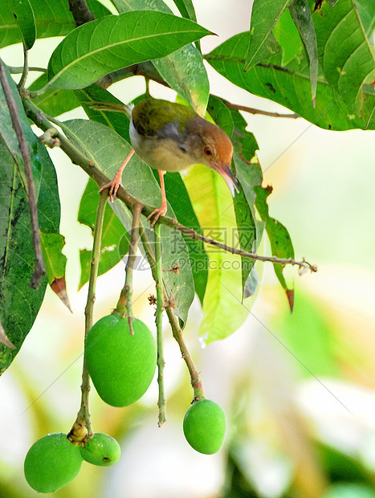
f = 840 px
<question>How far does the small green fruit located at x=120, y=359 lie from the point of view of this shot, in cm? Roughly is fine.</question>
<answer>roughly 36 centimeters</answer>
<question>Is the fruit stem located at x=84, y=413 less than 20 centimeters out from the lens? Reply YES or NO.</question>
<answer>NO</answer>
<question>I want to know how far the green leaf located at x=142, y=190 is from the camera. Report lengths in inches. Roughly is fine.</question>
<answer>roughly 19 inches</answer>
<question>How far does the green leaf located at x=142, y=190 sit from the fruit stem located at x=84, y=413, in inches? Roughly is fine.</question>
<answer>roughly 6 inches</answer>
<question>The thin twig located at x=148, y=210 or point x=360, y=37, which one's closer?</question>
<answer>the thin twig located at x=148, y=210</answer>
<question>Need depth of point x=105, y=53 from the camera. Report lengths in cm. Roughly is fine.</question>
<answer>roughly 43 centimeters</answer>
